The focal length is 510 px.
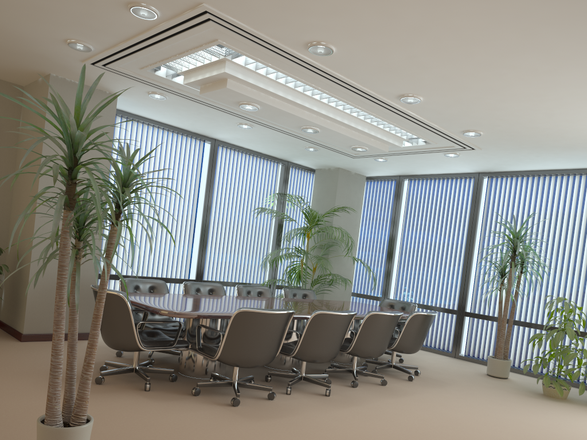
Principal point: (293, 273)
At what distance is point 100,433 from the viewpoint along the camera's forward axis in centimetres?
337

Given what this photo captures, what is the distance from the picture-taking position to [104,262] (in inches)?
94.4

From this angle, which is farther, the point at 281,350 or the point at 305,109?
the point at 305,109

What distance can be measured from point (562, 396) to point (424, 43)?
14.3 ft

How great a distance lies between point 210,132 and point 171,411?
4.87 meters

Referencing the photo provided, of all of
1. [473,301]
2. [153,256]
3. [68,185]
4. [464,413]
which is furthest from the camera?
[473,301]

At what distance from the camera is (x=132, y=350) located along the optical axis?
4.43 metres

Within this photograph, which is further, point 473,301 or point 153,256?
point 473,301

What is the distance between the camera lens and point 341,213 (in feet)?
30.7

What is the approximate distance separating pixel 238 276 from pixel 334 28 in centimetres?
554

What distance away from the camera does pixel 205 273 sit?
27.2 ft

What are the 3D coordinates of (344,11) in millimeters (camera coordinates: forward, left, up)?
(3472, -348, 1804)

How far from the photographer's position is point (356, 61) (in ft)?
14.1

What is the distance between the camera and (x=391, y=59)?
4173 millimetres

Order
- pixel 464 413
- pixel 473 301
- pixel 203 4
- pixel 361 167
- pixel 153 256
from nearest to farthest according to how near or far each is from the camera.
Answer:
pixel 203 4 < pixel 464 413 < pixel 153 256 < pixel 473 301 < pixel 361 167

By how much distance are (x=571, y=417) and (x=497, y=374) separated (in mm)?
1665

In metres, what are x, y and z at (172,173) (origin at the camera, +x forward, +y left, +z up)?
(7.71, 1.85, 1.52)

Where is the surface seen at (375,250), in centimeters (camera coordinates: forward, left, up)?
(973, -157, 46)

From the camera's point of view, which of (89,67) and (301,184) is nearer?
(89,67)

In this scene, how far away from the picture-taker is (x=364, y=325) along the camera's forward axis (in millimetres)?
5395

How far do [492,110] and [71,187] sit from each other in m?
4.32

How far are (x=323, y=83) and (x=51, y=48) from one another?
2.64 m

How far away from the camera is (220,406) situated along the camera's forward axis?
4.26 metres
